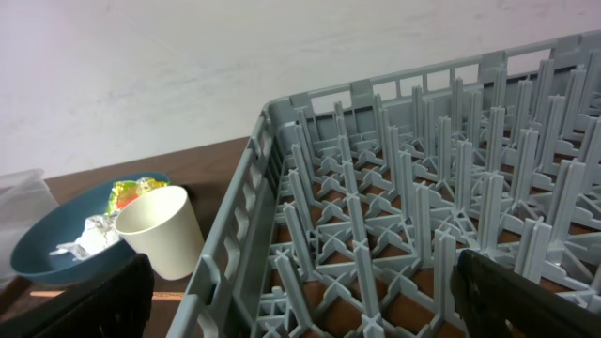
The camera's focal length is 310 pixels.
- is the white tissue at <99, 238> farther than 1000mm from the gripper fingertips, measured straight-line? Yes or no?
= No
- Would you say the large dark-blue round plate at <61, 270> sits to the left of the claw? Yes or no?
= Yes
